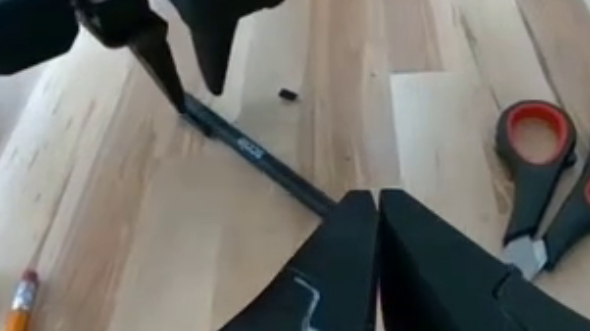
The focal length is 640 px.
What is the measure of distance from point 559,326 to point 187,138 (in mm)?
310

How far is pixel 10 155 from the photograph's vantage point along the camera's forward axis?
366 mm

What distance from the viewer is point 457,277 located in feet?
0.240

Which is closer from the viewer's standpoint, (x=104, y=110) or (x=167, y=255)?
(x=167, y=255)

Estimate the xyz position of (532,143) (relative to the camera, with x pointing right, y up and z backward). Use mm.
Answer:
(120, 11, -314)

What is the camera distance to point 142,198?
0.332 m

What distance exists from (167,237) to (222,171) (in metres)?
0.046

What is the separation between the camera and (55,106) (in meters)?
0.390

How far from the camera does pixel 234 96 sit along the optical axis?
376 millimetres

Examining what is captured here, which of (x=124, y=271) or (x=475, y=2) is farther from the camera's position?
(x=475, y=2)

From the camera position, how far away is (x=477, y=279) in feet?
0.239

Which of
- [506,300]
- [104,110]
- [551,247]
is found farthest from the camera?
[104,110]

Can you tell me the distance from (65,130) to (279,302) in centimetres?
33.5

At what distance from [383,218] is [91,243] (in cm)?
25.3

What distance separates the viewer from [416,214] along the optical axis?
0.093m

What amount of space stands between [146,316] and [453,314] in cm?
24.1

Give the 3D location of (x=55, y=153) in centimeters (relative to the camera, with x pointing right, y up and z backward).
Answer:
(-13.4, 0.7, -36.3)

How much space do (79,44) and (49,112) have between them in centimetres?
6.7

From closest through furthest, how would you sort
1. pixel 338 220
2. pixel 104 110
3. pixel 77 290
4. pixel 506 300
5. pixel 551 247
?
pixel 506 300
pixel 338 220
pixel 551 247
pixel 77 290
pixel 104 110

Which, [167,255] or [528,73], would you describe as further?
[528,73]

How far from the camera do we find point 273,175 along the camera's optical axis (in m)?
0.328

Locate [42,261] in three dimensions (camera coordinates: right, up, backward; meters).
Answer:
(-0.120, -0.045, -0.314)

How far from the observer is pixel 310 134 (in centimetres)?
34.7
